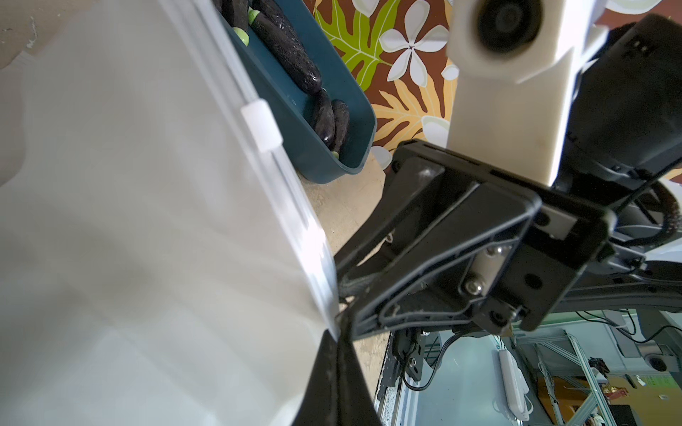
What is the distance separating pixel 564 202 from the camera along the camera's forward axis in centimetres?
9.7

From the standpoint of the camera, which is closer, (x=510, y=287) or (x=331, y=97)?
(x=510, y=287)

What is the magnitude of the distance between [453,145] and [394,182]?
0.041 meters

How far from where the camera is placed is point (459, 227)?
0.300ft

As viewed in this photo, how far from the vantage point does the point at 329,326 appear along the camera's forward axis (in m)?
0.084

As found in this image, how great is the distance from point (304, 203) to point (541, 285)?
0.378 ft

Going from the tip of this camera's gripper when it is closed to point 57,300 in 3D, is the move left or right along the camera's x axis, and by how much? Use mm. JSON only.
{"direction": "left", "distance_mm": 171}

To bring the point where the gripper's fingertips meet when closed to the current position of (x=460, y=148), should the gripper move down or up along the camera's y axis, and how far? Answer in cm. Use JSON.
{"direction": "up", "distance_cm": 8.0}

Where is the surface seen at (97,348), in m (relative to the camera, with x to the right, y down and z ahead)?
(-0.152, 0.081, 0.149)

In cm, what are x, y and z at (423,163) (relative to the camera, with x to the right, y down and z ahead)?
(4.2, -2.1, 11.8)

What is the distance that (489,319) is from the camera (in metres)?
0.117

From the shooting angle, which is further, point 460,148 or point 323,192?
point 323,192

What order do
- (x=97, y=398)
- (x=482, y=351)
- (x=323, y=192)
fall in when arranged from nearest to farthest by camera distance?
(x=97, y=398) < (x=323, y=192) < (x=482, y=351)

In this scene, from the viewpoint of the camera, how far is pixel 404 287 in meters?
0.090

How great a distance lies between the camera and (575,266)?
0.324 feet

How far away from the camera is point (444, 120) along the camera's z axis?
0.563 m

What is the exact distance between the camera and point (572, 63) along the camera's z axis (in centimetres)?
8.1

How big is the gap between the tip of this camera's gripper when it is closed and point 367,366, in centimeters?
26.9

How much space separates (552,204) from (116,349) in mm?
256

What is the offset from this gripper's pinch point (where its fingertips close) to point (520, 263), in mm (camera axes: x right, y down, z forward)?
(86, -26, 18)

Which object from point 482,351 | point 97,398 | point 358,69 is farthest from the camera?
point 482,351

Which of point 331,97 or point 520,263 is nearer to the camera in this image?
point 520,263

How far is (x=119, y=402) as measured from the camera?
148 mm

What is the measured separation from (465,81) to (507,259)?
76 mm

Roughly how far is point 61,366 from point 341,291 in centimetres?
17.3

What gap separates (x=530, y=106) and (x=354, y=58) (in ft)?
1.910

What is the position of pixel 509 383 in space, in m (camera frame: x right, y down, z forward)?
(0.474, 0.455, 0.664)
